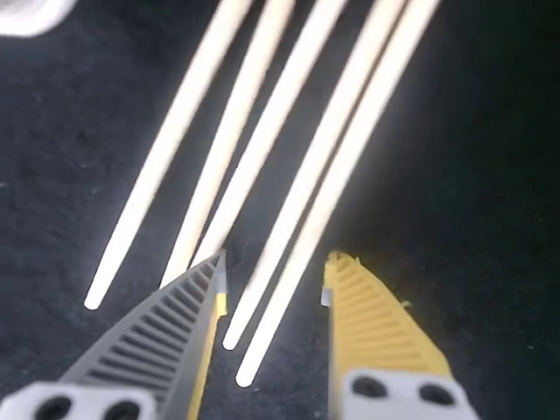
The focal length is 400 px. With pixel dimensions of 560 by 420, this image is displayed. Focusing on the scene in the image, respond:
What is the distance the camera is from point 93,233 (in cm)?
12.7

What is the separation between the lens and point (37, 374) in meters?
0.152

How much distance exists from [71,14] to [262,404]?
14.0 centimetres

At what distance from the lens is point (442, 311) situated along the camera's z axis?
0.130 metres

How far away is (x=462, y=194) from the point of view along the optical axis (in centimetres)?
11.5

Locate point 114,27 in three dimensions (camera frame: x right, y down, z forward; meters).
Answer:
(-0.040, -0.046, 0.104)

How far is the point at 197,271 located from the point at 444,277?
77 mm

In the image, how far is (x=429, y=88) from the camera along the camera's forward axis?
104 mm

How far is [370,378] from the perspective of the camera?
7.7 cm

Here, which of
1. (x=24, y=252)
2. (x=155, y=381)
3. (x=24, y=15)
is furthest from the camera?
(x=24, y=252)

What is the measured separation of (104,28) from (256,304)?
93 mm

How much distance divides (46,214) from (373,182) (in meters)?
0.101

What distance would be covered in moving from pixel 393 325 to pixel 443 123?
0.055m

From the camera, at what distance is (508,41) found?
0.325 feet

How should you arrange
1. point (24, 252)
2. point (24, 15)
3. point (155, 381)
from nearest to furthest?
point (155, 381)
point (24, 15)
point (24, 252)

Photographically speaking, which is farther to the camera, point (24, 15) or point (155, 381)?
point (24, 15)

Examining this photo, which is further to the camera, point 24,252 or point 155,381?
point 24,252

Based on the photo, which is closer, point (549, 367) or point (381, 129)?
point (381, 129)

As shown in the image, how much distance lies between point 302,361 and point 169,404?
0.074 metres

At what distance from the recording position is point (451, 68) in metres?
0.102

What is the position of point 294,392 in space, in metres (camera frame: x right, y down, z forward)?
(0.009, 0.069, 0.146)

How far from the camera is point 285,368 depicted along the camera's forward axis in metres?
0.143

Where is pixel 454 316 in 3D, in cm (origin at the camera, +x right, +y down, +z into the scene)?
(6.0, 3.6, 13.0)
